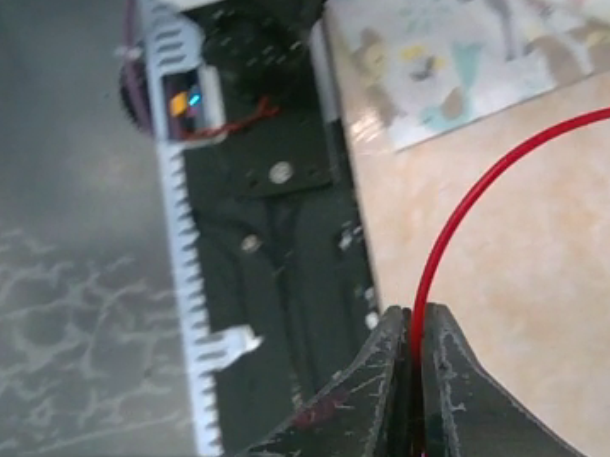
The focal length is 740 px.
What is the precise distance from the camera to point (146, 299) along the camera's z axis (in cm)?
51.5

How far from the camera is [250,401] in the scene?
1.606 ft

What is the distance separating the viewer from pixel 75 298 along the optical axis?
521mm

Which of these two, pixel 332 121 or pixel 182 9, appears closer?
pixel 182 9

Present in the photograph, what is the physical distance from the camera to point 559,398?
467 millimetres

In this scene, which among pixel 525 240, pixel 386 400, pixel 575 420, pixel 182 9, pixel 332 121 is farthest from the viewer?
pixel 332 121

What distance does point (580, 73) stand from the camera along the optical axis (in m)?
0.514

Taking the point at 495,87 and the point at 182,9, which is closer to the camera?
the point at 182,9

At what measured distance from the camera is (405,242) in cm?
50.6

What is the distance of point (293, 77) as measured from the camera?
51.5cm

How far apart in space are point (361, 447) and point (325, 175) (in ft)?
1.451

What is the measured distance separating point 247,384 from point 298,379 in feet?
0.108

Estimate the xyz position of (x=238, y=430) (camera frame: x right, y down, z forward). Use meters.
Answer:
(-0.040, 0.129, 0.486)

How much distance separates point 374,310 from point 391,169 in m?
0.101

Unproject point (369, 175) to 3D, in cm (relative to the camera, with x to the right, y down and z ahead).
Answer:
(4.7, -3.7, 52.1)

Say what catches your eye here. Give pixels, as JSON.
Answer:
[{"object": "red cable", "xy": [483, 184]}]

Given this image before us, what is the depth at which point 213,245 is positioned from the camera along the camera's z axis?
1.695 feet

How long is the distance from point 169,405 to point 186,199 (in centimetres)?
13.7
